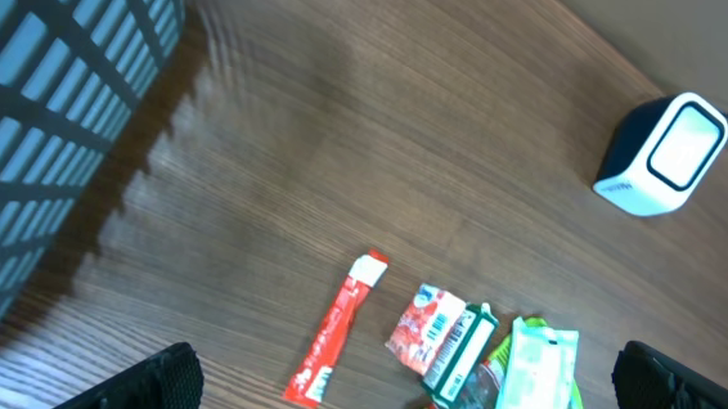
[request] In standard image pixel coordinates, would the check x(the long red packet at (x=308, y=383)) > x(the snack packet at (x=436, y=308)) pass?
[reply] No.
[request] If this photo is mirrored horizontally, which side of the long red packet at (x=308, y=383) will the snack packet at (x=436, y=308) be on, right or left?
[reply] Left.
